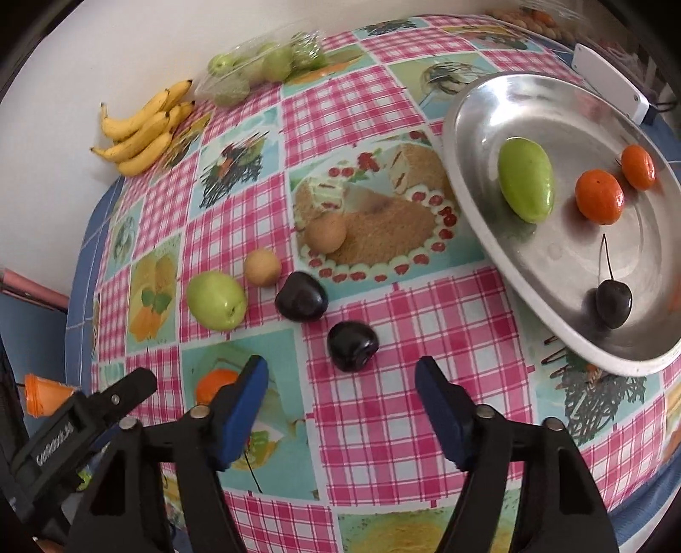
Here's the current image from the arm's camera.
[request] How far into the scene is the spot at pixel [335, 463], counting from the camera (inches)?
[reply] 5
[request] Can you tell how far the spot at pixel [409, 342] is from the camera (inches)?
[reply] 5
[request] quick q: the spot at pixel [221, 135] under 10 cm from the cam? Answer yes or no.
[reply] no
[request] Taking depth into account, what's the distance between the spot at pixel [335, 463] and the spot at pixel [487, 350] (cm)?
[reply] 11
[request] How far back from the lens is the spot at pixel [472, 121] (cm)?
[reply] 13
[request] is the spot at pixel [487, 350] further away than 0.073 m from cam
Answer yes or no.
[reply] yes
